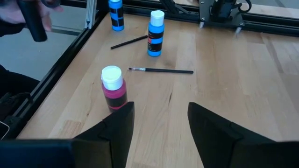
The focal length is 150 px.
Question: What's the depth to the pink bottle located at (113, 89)?
Answer: ~20.2 centimeters.

Question: I need to center on the pink bottle located at (113, 89). Shift left or right?
Answer: Left.

